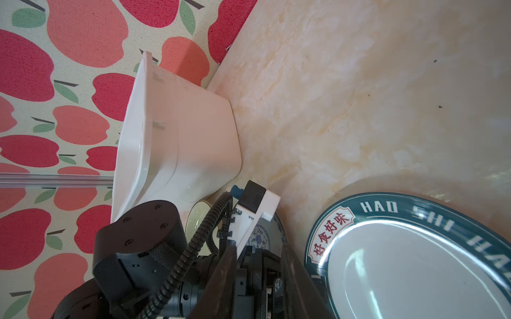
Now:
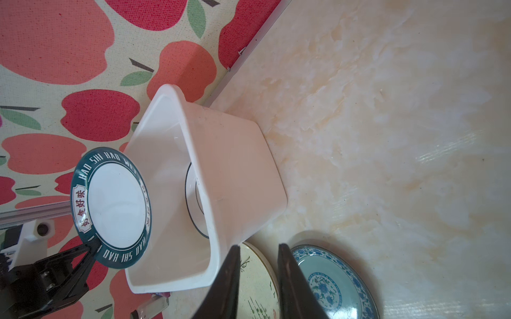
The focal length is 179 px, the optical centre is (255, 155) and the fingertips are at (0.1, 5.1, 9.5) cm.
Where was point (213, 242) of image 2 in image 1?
[141, 151]
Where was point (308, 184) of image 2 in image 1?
[257, 145]
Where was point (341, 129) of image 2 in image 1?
[280, 92]
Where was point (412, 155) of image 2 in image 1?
[323, 103]
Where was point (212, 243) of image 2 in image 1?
[140, 152]
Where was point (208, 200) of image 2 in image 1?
[144, 119]
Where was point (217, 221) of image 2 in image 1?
[148, 136]
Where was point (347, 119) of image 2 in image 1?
[284, 83]
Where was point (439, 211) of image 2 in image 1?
[340, 148]
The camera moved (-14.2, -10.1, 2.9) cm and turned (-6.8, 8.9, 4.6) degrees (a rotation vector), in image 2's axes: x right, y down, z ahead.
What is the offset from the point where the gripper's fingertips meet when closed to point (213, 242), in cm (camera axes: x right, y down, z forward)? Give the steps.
Same point in image 1: (141, 151)
Lens distortion: small
Without the rotation = (141, 151) rotated by (6.8, -8.9, -4.6) degrees = (95, 139)
Parallax in x = 95 - 213 = -118 px
Pixels from centre = 95 - 255 = -160 px
Depth = (focal length * move right - pixels from centre * move ahead) / parallax = (179 * (-14.2) - (-160) * 2.9) / (-118) = (-2541.8 - (-464)) / (-118) = -2077.8 / (-118) = 17.6 cm
Right of the camera ~ -4.2 cm
Down from the camera ~ 8.0 cm
Offset = (right, down, depth) - fingertips = (-4.2, 8.0, 17.6) - (0.1, 5.1, 9.5) = (-4.3, 2.9, 8.1) cm
Is that point where the fingertips would close? no
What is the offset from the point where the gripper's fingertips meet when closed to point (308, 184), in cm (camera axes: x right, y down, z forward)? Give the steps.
Same point in image 1: (257, 145)
Lens distortion: small
Without the rotation = (257, 145) rotated by (6.8, -8.9, -4.6) degrees = (227, 124)
Parallax in x = 227 - 308 = -81 px
Pixels from centre = 227 - 255 = -28 px
Depth = (focal length * move right - pixels from centre * move ahead) / parallax = (179 * (-14.2) - (-28) * 2.9) / (-81) = (-2541.8 - (-81.2)) / (-81) = -2460.6 / (-81) = 30.4 cm
Right of the camera ~ 9.0 cm
Down from the camera ~ 4.6 cm
Offset = (right, down, depth) - fingertips = (9.0, 4.6, 30.4) - (0.1, 5.1, 9.5) = (8.9, -0.5, 20.9) cm
Is that point where the fingertips would close? no
